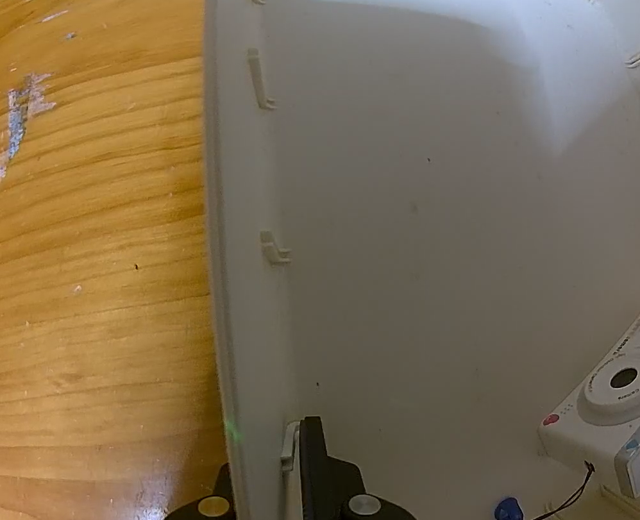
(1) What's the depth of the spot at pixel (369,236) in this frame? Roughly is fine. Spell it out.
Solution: one hundred thirty-nine millimetres
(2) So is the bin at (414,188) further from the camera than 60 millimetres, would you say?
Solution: yes
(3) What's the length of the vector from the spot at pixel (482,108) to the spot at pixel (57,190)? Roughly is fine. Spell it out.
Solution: one hundred eighty-one millimetres
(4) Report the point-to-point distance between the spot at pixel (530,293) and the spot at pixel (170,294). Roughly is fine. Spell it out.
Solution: one hundred thirty-nine millimetres
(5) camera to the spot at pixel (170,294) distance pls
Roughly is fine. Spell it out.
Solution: one hundred thirty-two millimetres
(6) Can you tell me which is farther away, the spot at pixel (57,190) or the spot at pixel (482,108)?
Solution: the spot at pixel (482,108)
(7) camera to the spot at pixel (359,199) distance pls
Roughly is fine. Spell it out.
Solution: one hundred forty-one millimetres
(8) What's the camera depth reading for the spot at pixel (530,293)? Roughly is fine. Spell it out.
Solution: one hundred forty-four millimetres
